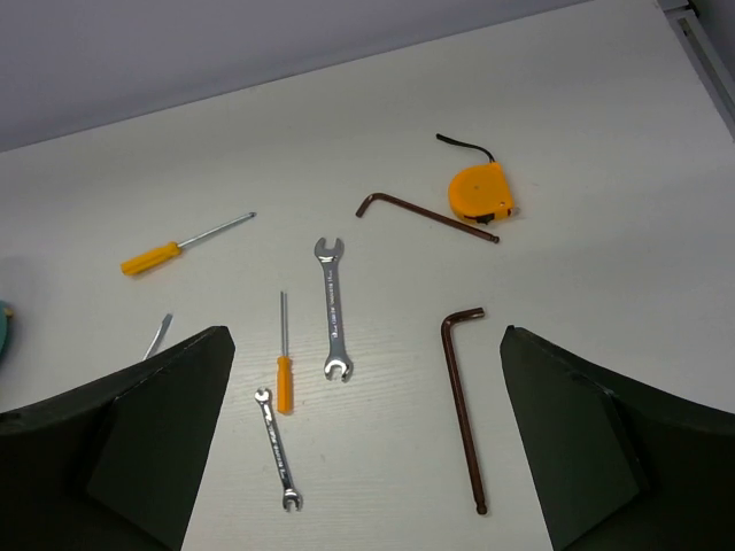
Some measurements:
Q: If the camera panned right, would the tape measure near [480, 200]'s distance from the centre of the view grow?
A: no
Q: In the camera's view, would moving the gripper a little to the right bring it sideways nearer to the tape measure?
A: yes
